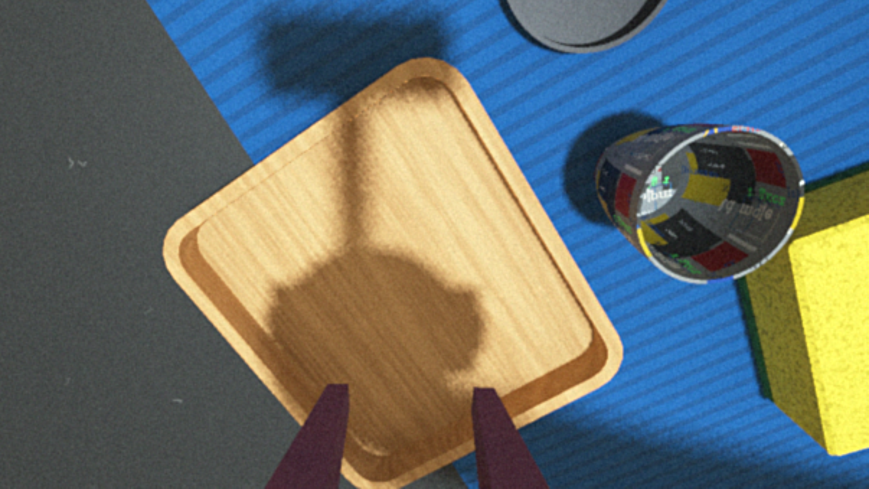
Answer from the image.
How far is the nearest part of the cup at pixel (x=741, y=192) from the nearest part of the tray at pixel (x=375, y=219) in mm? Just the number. 20
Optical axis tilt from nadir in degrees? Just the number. 19
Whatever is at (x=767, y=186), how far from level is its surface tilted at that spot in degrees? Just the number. 87
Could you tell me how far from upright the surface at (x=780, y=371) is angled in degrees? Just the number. 0
